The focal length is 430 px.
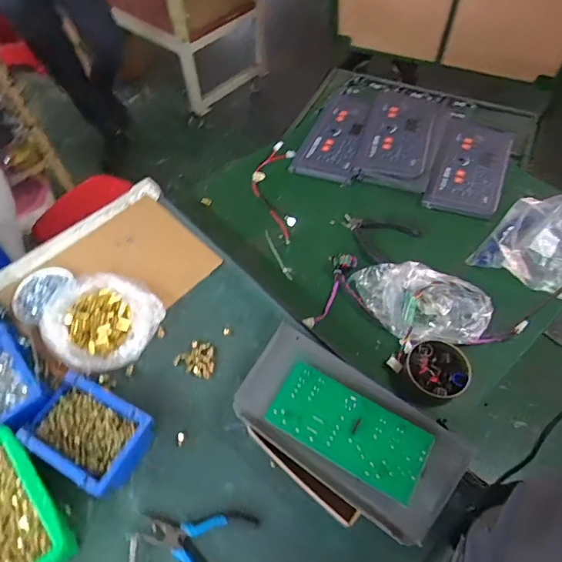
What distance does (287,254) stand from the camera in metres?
0.83

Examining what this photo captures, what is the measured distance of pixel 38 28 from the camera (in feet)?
5.53

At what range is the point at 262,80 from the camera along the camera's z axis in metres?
2.23

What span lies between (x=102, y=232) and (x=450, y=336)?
0.65 metres

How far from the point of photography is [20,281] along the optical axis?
725 millimetres

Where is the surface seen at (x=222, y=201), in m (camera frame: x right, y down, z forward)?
(-0.128, -0.173, 0.927)

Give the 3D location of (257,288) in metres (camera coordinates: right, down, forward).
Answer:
(-0.039, 0.012, 0.712)

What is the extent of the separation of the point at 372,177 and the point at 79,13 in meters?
1.70

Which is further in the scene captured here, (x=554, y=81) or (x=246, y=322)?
(x=554, y=81)

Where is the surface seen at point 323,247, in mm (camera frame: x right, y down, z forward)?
(84, -66, 846)

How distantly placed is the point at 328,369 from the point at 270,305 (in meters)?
0.16

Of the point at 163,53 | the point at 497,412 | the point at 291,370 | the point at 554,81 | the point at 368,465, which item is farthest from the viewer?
the point at 163,53

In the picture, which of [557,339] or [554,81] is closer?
[557,339]

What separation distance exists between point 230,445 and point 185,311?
22.2 centimetres

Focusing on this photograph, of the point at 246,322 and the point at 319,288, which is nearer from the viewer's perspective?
the point at 246,322

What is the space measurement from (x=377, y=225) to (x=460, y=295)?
214 mm

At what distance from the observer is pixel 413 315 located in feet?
2.46

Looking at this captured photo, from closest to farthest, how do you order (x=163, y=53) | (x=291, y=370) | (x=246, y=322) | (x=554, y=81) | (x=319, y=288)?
(x=291, y=370) → (x=246, y=322) → (x=319, y=288) → (x=554, y=81) → (x=163, y=53)

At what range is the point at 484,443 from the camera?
1.35m

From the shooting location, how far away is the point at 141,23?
1.88 meters

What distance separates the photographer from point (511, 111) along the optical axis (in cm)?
158.9

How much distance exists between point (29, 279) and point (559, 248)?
94.0 cm

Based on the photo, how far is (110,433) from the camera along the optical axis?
1.884 ft
